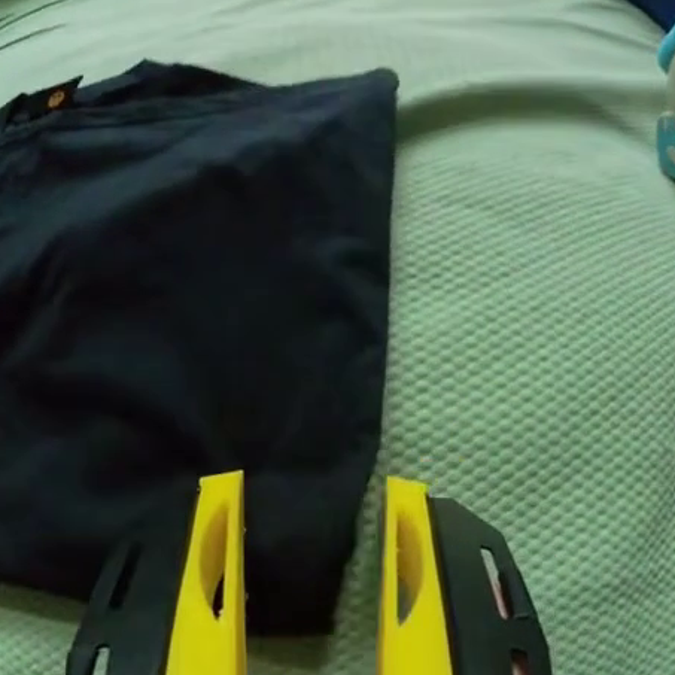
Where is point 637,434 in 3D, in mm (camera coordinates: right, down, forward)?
(156, 37, 181)

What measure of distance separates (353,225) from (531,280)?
9.7 cm

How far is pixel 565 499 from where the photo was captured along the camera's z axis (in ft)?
0.539

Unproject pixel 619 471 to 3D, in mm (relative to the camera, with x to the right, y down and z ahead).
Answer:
(142, 55, 172)

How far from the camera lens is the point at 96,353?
0.185 meters

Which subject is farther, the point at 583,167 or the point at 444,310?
the point at 583,167

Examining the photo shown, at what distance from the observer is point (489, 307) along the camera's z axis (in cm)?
20.6

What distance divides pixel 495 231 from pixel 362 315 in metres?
0.099

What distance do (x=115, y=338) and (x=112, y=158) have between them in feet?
0.494

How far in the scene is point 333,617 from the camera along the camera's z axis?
0.137 metres

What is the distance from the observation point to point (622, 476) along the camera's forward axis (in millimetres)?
171

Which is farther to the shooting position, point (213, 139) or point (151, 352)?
point (213, 139)

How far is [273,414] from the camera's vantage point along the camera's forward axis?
0.570ft

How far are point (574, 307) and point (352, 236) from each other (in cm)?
12.2

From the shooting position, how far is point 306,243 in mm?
212

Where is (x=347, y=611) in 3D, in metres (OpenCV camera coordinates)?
(0.005, 0.107, 0.138)

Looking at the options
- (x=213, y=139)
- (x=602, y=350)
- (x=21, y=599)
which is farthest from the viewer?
(x=213, y=139)

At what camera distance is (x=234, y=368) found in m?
0.183

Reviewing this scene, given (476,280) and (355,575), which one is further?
(476,280)

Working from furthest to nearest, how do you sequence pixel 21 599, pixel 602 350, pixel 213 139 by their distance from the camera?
pixel 213 139, pixel 602 350, pixel 21 599

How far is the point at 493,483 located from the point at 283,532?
0.094m

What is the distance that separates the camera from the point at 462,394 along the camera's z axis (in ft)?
0.604

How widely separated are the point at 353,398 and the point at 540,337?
102 mm
